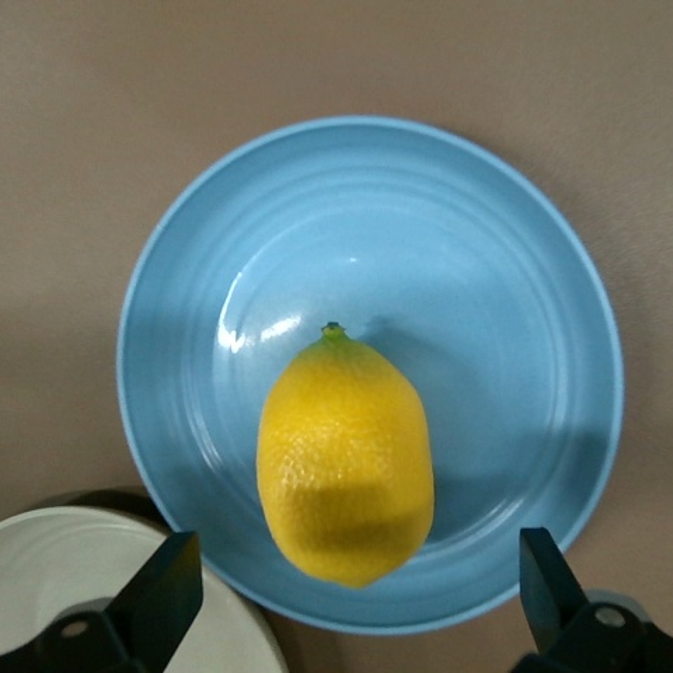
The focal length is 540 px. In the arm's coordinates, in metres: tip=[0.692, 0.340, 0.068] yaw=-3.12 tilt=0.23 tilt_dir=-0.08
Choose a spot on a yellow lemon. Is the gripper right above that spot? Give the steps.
Yellow lemon: pixel (345, 456)
Going straight down, the gripper lands at: (363, 533)
Error right in the picture ≈ -0.006 m
Error up in the picture ≈ 0.023 m
Picture right, in the arm's axes = (cos(yaw), sin(yaw)) = (cos(-3.12), sin(-3.12)) = (-1.000, -0.022)
Picture up, in the arm's axes = (-sin(yaw), cos(yaw)) = (0.022, -1.000)
Move = error right × picture right + error up × picture up = -0.006 × (-1.000, -0.022) + 0.023 × (0.022, -1.000) = (0.007, -0.023) m
Goal = tip + move = (0.692, 0.340) + (0.007, -0.023) = (0.699, 0.317) m
Distance to move = √(0.007² + (-0.023)²) = 0.024 m
Lined up (within 0.02 m)? 0.024 ≥ 0.02, so no
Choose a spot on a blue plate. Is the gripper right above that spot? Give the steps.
Blue plate: pixel (506, 281)
Going straight down, the gripper lands at: (363, 533)
Error right in the picture ≈ 0.042 m
Error up in the picture ≈ 0.077 m
Picture right, in the arm's axes = (cos(yaw), sin(yaw)) = (cos(-3.12), sin(-3.12)) = (-1.000, -0.022)
Picture up, in the arm's axes = (-sin(yaw), cos(yaw)) = (0.022, -1.000)
Move = error right × picture right + error up × picture up = 0.042 × (-1.000, -0.022) + 0.077 × (0.022, -1.000) = (-0.040, -0.078) m
Goal = tip + move = (0.692, 0.340) + (-0.040, -0.078) = (0.652, 0.262) m
Distance to move = √((-0.040)² + (-0.078)²) = 0.088 m
Lined up (within 0.02 m)? 0.088 ≥ 0.02, so no
